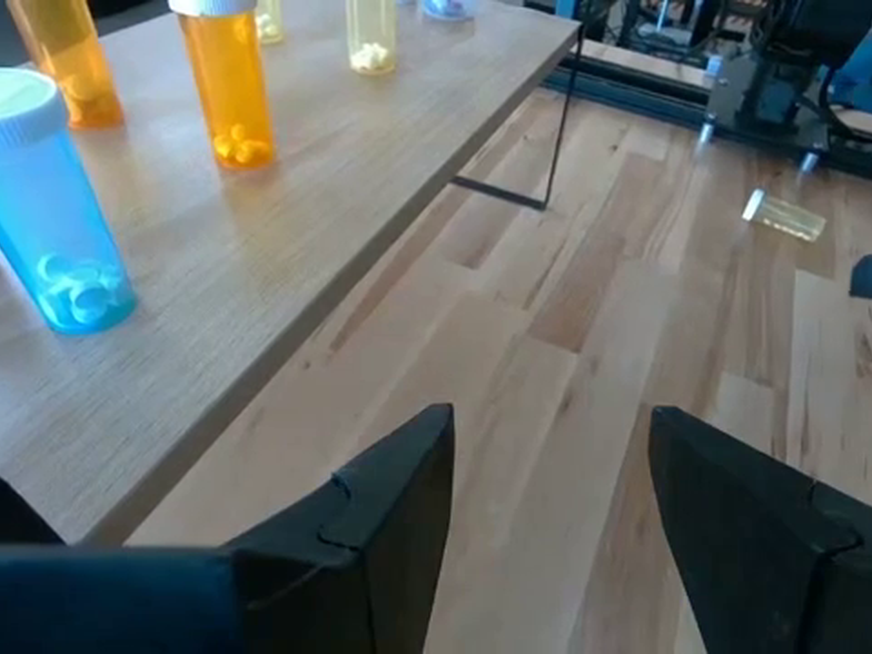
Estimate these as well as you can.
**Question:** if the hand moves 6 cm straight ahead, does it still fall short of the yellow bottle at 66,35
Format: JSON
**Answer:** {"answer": true}

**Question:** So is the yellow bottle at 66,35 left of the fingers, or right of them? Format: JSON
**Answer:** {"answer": "left"}

